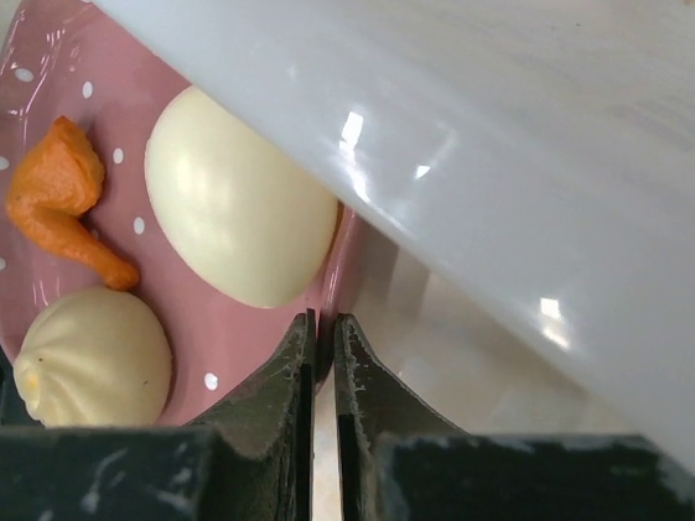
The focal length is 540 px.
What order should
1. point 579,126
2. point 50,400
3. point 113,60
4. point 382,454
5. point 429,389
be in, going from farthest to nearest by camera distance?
point 113,60 → point 50,400 → point 429,389 → point 579,126 → point 382,454

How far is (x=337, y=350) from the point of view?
4.43 inches

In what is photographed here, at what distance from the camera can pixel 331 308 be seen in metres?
0.15

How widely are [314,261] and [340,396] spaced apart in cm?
5.8

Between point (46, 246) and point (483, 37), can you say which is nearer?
point (483, 37)

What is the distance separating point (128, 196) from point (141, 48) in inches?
2.15

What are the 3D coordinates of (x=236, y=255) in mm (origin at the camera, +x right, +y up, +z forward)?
(-28, 1, 133)

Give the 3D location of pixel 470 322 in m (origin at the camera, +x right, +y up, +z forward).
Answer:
(0.033, -0.017, 0.146)

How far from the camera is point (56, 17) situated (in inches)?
8.36

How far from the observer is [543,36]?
0.415 ft

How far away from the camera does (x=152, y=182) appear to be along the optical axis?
5.47 inches

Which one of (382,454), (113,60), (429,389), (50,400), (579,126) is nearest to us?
(382,454)

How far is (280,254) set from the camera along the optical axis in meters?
0.14

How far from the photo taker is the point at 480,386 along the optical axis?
14.6cm

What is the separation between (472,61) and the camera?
5.14 inches

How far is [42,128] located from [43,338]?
3.88 inches

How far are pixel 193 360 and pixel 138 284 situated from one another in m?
0.04

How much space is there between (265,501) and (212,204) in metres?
0.09

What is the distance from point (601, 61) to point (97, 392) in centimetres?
17.7

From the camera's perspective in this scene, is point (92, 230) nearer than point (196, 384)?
No

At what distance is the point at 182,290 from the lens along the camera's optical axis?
0.20 meters

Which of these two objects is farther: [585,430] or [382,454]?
[585,430]

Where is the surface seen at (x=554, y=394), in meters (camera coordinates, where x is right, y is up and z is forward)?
(0.052, -0.034, 0.136)
